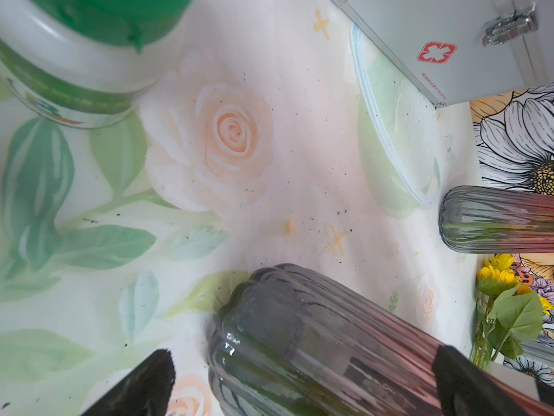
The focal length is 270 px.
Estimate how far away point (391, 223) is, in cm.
33.2
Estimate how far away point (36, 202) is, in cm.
12.2
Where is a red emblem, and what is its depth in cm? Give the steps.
Location: (437, 53)
Edge pixels: (421, 50), (451, 54)
Size in the image = sqrt((451 - 421)^2 + (54 - 50)^2) = 30 px
Actual size ≈ 3.2 cm
Distance from the camera = focal length * actual size / size in the image = 270 * 3.2 / 30 = 28.8 cm
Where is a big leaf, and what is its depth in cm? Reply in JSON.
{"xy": [37, 182], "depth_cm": 12.2}
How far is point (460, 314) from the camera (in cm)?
51.8
